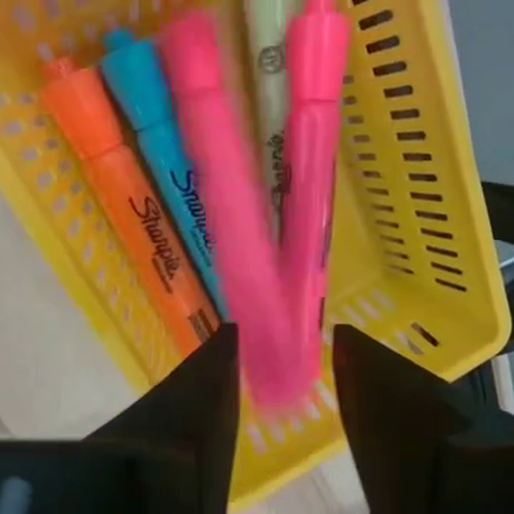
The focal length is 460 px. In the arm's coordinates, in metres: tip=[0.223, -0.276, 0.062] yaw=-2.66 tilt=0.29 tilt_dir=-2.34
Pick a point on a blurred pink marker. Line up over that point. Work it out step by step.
Blurred pink marker: at (247, 244)
Where the gripper would land: (245, 291)
Error right in the image ≈ 0.001 m
Error up in the image ≈ 0.014 m
Image right, in the arm's axes = (cos(yaw), sin(yaw)) = (cos(-2.66), sin(-2.66)) = (-0.886, -0.463)
Image up, in the arm's axes = (-sin(yaw), cos(yaw)) = (0.463, -0.886)
Move = error right × image right + error up × image up = 0.001 × (-0.886, -0.463) + 0.014 × (0.463, -0.886) = (0.006, -0.013) m
Goal = tip + move = (0.223, -0.276) + (0.006, -0.013) = (0.229, -0.289) m
Length of the move = √(0.006² + (-0.013)²) = 0.014 m
Already lined up (within 0.02 m)? 0.014 < 0.02, so yes
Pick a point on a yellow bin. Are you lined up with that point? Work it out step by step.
Yellow bin: at (410, 170)
Where the gripper would land: (245, 291)
Error right in the image ≈ 0.056 m
Error up in the image ≈ 0.035 m
Image right, in the arm's axes = (cos(yaw), sin(yaw)) = (cos(-2.66), sin(-2.66)) = (-0.886, -0.463)
Image up, in the arm's axes = (-sin(yaw), cos(yaw)) = (0.463, -0.886)
Move = error right × image right + error up × image up = 0.056 × (-0.886, -0.463) + 0.035 × (0.463, -0.886) = (-0.033, -0.057) m
Goal = tip + move = (0.223, -0.276) + (-0.033, -0.057) = (0.190, -0.333) m
Length of the move = √((-0.033)² + (-0.057)²) = 0.066 m
Lined up (within 0.02 m)? 0.066 ≥ 0.02, so no
